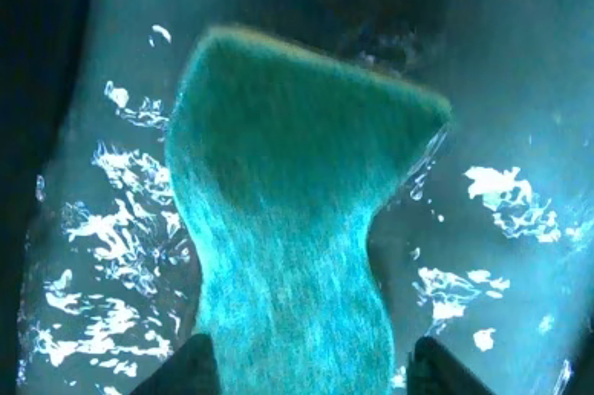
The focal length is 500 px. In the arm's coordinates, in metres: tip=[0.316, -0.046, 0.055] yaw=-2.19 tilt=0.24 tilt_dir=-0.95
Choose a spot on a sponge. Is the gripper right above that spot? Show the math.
Sponge: at (294, 247)
Going straight down, the gripper lands at: (300, 297)
Gap right in the image ≈ -0.001 m
Gap up in the image ≈ 0.012 m
Image right, in the arm's axes = (cos(yaw), sin(yaw)) = (cos(-2.19), sin(-2.19)) = (-0.580, -0.814)
Image up, in the arm's axes = (-sin(yaw), cos(yaw)) = (0.814, -0.580)
Move = gap right * image right + gap up * image up = -0.001 * (-0.580, -0.814) + 0.012 * (0.814, -0.580) = (0.010, -0.006) m
New position = tip + move = (0.316, -0.046) + (0.010, -0.006) = (0.326, -0.052) m
Length of the move = sqrt(0.010^2 + (-0.006)^2) = 0.012 m
Lined up (within 0.02 m)? 0.012 < 0.02, so yes
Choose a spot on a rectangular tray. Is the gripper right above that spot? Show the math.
Rectangular tray: at (585, 95)
Going straight down, the gripper lands at: (300, 297)
Gap right in the image ≈ 0.086 m
Gap up in the image ≈ 0.049 m
Image right, in the arm's axes = (cos(yaw), sin(yaw)) = (cos(-2.19), sin(-2.19)) = (-0.580, -0.814)
Image up, in the arm's axes = (-sin(yaw), cos(yaw)) = (0.814, -0.580)
Move = gap right * image right + gap up * image up = 0.086 * (-0.580, -0.814) + 0.049 * (0.814, -0.580) = (-0.010, -0.098) m
New position = tip + move = (0.316, -0.046) + (-0.010, -0.098) = (0.306, -0.144) m
Length of the move = sqrt((-0.010)^2 + (-0.098)^2) = 0.099 m
Lined up (within 0.02 m)? 0.099 >= 0.02, so no
